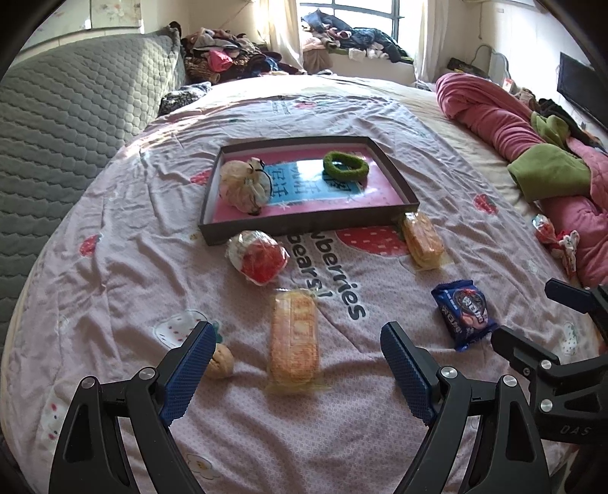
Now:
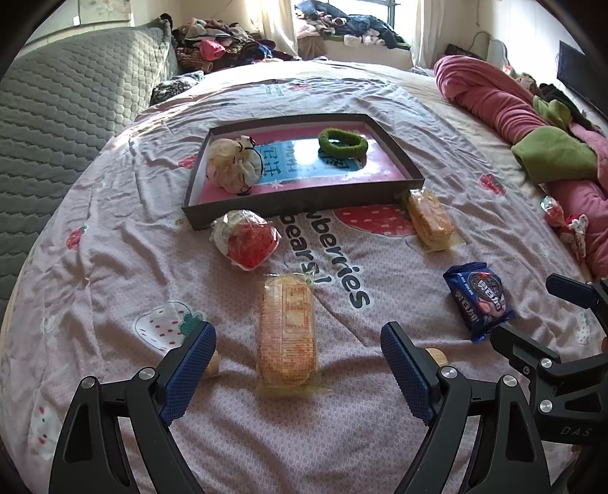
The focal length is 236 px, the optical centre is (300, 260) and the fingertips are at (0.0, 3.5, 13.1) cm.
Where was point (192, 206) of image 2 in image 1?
[208, 224]
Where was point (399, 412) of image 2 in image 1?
[389, 409]
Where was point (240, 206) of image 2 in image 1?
[252, 226]
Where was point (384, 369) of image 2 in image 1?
[377, 372]
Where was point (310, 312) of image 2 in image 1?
[313, 322]
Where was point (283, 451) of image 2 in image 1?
[289, 440]
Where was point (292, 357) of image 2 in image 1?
[298, 359]
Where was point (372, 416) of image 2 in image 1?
[365, 411]
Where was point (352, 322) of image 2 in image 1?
[350, 331]
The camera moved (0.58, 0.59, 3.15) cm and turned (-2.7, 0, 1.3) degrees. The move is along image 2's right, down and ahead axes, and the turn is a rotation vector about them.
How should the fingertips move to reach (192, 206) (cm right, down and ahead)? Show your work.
Match in image 1: (208, 224)
Lens distortion: too large to triangulate
Estimated depth ≈ 24.3 cm
Right of the camera ≈ -12.3 cm
Down from the camera ≈ -6.2 cm
Offset = (right, down, depth) - fingertips = (-12.3, -6.2, 24.3) - (0.0, 3.5, 13.1) = (-12.3, -9.7, 11.2) cm
Between the fingers? no
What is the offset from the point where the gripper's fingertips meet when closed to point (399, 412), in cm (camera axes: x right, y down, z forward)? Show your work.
Match in image 1: (389, 409)
Lens distortion: large, but it has little effect on this depth
With the camera's turn undone = (389, 409) rotated by (2.7, 0, -1.3) degrees = (390, 392)
Shift in y = 392 - 412 = -20 px
Pixels from centre = 392 - 260 = 132 px
Depth = (focal length × move down - pixels from centre × move ahead) / shift = (236 × 0.59 - 132 × 3.15) / (-20) = (139.24 - 415.8) / (-20) = -276.56 / (-20) = 13.8 cm
Right of the camera ≈ 7.4 cm
Down from the camera ≈ 11.3 cm
Offset = (right, down, depth) - fingertips = (7.4, 11.3, 13.8) - (0.0, 3.5, 13.1) = (7.4, 7.8, 0.7) cm
Between the fingers? no
